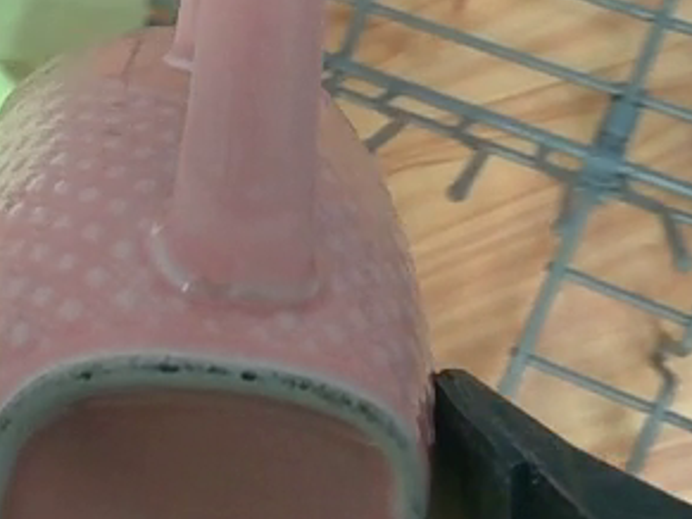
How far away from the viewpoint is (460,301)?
372 millimetres

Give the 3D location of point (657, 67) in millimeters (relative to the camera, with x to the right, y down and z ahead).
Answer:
(105, -65, 363)

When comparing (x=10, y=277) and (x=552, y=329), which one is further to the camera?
(x=552, y=329)

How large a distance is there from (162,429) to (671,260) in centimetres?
28.9

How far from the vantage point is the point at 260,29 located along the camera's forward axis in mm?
111

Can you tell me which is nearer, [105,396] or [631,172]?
[105,396]

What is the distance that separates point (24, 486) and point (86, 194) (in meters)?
0.033

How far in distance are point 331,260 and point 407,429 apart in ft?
0.066

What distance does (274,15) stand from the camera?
112 mm

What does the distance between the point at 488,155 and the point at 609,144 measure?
40mm

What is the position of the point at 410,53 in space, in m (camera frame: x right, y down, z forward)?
(0.022, -0.074, 0.374)

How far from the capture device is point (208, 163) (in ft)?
0.349

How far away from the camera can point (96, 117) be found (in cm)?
12.3

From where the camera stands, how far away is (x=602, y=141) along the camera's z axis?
0.363 metres

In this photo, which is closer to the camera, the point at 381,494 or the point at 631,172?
the point at 381,494

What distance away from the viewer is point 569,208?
0.366 metres

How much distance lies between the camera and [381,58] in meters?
0.375

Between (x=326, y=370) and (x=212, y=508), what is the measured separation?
0.78 inches

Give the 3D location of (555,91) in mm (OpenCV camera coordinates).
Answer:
(72, -58, 368)

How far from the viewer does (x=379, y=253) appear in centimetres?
12.1

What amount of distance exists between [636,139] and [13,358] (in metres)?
0.295
